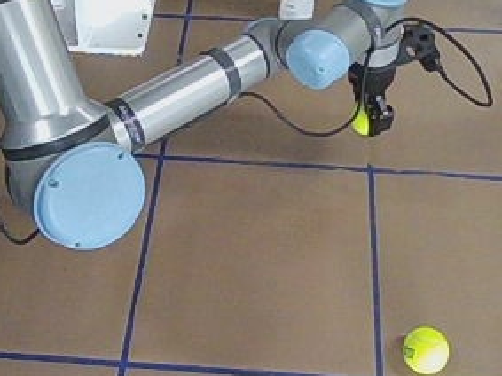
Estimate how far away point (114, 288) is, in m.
1.10
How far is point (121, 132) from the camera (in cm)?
83.9
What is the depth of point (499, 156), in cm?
126.2
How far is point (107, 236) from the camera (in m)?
0.69
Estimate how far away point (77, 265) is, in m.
1.12
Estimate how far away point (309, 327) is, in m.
1.06
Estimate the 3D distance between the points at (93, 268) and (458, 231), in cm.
64.4
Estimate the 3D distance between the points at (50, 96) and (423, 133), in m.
0.84
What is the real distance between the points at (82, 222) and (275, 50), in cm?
41.2
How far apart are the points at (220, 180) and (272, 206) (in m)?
0.11
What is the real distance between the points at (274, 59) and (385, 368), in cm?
50.5
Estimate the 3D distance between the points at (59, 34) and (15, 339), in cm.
59.1
